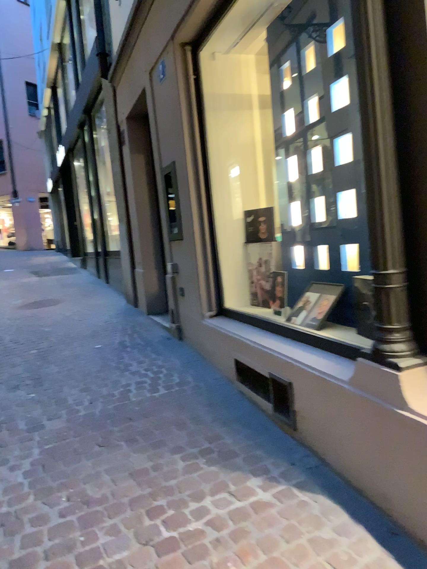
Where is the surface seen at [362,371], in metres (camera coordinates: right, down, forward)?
(0.57, 0.36, 1.81)

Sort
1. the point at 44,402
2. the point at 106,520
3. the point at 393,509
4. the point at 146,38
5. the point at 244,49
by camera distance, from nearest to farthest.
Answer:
1. the point at 393,509
2. the point at 106,520
3. the point at 44,402
4. the point at 244,49
5. the point at 146,38

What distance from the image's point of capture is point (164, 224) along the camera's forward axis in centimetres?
439

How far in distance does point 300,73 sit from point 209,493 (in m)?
2.34

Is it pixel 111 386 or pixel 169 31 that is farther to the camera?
pixel 169 31

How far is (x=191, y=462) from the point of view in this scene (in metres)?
2.27

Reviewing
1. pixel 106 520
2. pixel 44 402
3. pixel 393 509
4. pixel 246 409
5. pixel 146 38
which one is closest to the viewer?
pixel 393 509

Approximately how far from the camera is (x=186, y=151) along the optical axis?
12.0ft

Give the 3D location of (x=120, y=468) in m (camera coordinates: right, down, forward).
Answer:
(-0.44, 0.92, 2.28)

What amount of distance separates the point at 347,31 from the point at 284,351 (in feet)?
5.35

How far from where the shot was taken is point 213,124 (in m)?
3.63

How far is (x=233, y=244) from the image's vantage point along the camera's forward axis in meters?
3.69

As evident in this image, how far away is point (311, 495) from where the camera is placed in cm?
191

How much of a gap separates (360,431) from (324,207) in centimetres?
134

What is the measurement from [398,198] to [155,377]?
7.60 feet

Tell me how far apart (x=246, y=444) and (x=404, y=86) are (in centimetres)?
174

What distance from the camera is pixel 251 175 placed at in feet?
12.3

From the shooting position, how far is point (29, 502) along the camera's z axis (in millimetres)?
2090

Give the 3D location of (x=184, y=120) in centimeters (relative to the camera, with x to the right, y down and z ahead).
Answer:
(-21, -121, 362)

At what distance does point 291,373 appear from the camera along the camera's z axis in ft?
7.73

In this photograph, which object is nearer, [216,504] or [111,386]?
[216,504]

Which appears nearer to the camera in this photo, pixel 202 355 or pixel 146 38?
pixel 202 355

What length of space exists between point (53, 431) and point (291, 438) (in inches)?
54.3
